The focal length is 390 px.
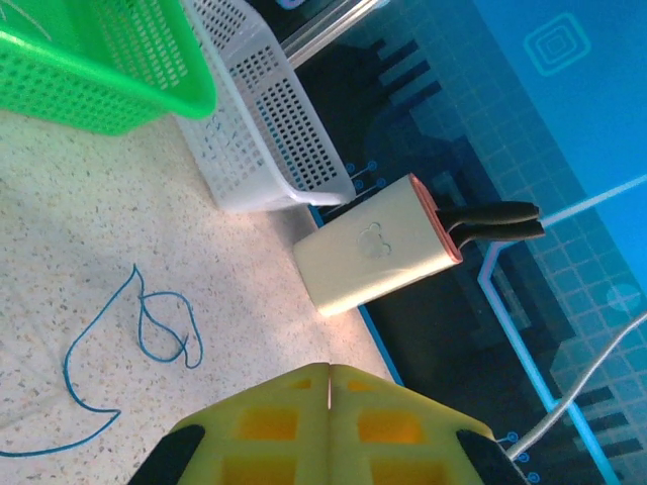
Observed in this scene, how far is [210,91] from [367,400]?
367 mm

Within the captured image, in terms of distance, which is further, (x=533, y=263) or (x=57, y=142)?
(x=533, y=263)

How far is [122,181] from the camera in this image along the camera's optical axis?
1.177 feet

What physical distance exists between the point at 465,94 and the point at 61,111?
0.599 m

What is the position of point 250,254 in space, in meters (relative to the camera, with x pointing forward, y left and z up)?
(0.484, 0.090, -0.015)

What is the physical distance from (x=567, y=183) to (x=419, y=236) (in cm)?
30.7

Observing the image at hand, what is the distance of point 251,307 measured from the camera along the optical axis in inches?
17.12

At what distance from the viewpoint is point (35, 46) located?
21.2 centimetres

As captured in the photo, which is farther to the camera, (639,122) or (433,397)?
(433,397)

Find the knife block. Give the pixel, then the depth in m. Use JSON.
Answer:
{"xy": [376, 258], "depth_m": 0.524}

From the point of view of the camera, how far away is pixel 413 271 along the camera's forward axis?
510 mm

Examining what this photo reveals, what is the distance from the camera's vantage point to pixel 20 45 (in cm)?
20.7

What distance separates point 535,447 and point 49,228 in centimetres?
76.7

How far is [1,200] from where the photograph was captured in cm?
25.7

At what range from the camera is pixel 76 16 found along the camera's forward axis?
15.68 inches

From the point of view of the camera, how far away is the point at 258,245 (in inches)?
20.10

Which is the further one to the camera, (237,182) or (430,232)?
(430,232)

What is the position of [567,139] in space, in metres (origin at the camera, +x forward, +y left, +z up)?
(0.617, -0.387, 0.161)
